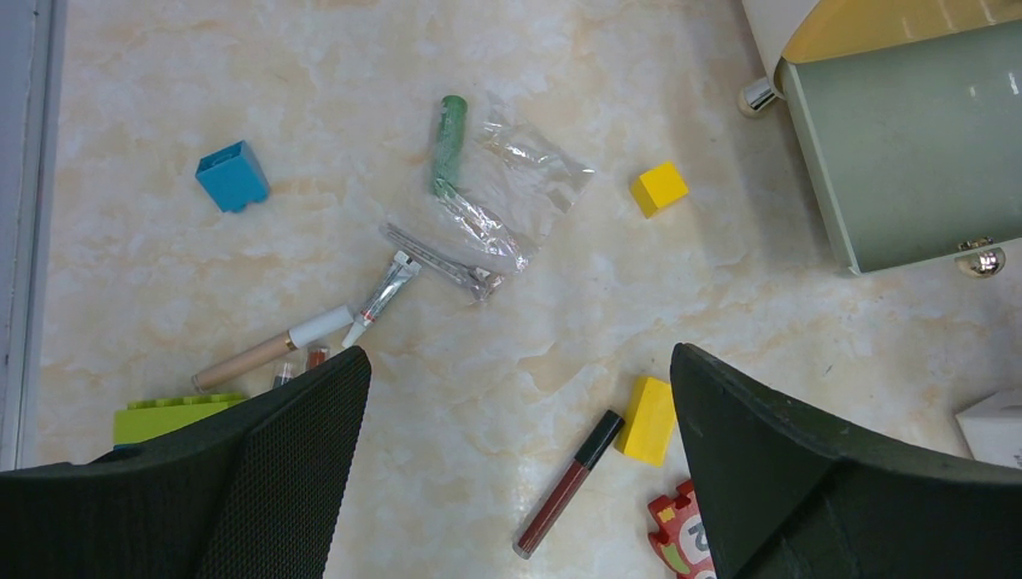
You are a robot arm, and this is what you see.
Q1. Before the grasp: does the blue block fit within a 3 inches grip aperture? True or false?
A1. True

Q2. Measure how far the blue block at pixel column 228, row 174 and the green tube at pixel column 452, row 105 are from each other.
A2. 5.9 inches

